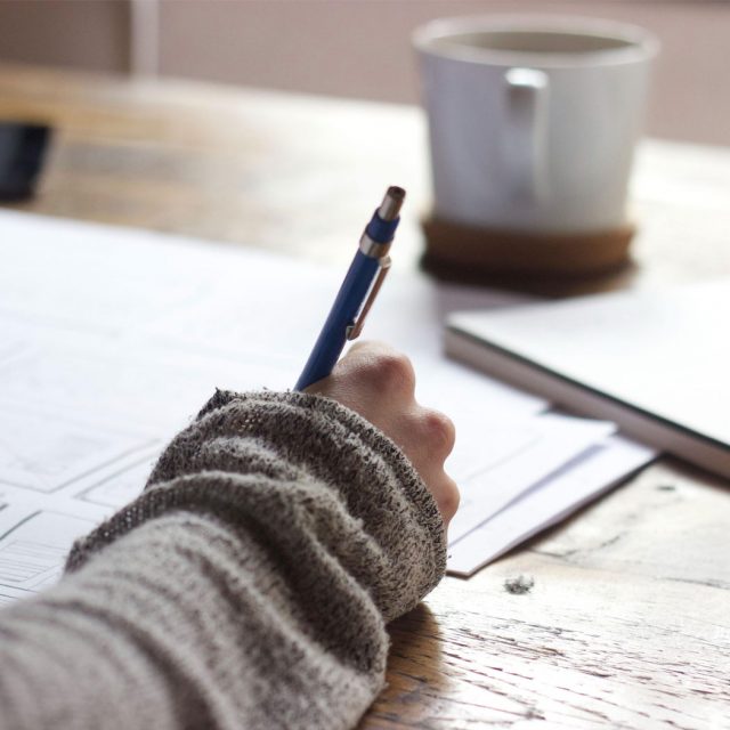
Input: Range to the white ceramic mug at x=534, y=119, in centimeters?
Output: 77.4cm.
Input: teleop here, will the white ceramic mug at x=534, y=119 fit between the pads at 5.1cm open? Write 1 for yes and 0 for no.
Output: 0
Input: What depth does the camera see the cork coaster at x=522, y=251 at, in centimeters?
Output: 81.3cm.
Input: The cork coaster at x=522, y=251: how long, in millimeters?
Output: 92mm.
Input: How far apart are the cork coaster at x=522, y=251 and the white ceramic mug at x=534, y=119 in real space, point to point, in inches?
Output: 2.6in.
